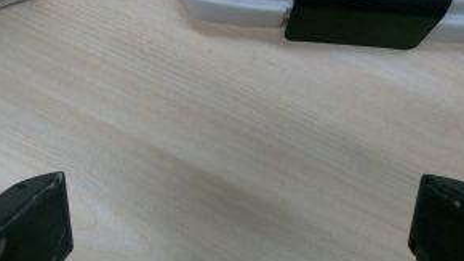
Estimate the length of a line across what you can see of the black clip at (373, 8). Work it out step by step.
True span ≈ 6.6 cm
Edge pixels: (293, 8), (447, 8)
Span in the image = 447 - 293 = 154 px
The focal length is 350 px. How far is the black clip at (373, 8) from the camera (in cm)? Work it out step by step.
Distance from the camera = focal length × true span / span in the image = 350 × 6.6 / 154 = 15.0 cm
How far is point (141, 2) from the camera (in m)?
0.176
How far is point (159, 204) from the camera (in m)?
0.170
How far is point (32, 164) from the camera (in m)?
0.172
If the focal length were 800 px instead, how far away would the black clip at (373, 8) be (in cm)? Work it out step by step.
Distance from the camera = focal length × true span / span in the image = 800 × 6.6 / 154 = 34.3 cm
